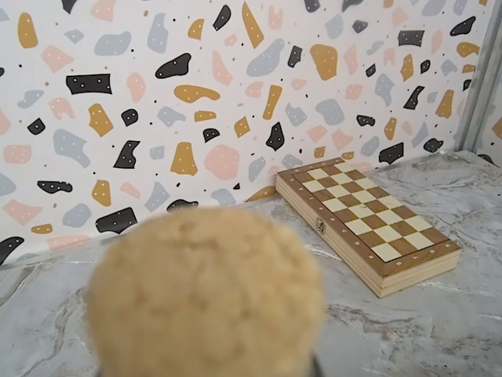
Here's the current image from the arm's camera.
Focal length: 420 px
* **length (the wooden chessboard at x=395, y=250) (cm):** 23.3
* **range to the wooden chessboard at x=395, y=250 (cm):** 50.8
